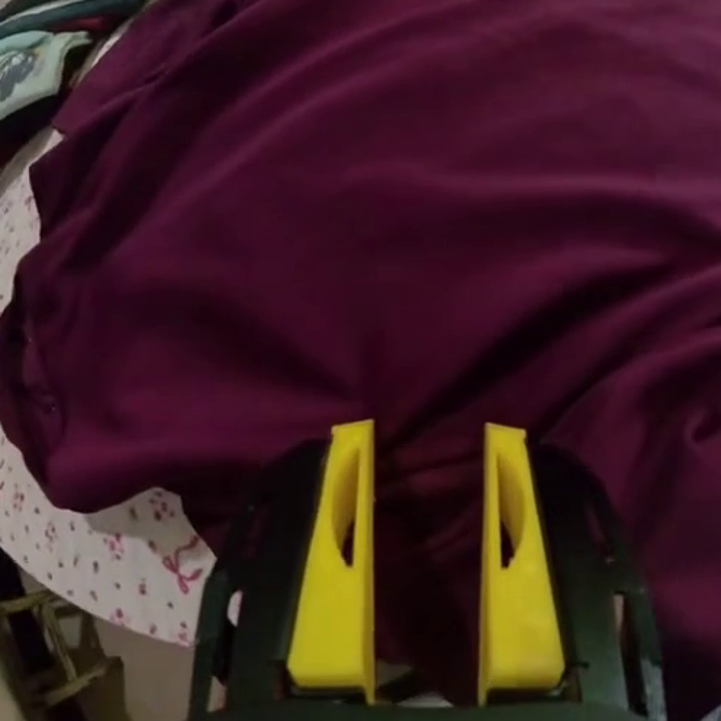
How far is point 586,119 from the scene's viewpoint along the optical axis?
0.692 ft

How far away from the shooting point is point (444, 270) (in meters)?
0.204

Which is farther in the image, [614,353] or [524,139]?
[524,139]

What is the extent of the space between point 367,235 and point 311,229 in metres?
0.033

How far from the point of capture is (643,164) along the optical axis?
195mm

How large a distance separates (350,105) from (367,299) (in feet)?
0.470

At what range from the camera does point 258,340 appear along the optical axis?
0.713 feet

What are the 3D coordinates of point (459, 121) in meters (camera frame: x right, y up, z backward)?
(0.054, 0.149, -0.227)

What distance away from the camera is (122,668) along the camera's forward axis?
1076mm

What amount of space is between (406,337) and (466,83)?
0.182 m

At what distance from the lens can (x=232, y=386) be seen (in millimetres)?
216

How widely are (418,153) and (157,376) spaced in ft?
0.643

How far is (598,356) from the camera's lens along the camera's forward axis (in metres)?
0.171

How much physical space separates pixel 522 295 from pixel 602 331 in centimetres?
4.3

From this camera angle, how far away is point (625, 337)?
0.169m

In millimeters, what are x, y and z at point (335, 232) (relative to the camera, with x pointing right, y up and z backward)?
(-15, 70, -223)

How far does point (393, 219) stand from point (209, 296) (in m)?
0.110

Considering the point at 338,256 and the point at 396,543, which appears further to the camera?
the point at 338,256

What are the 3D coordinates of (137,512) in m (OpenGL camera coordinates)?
(-0.141, -0.087, -0.223)

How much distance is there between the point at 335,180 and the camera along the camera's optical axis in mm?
232
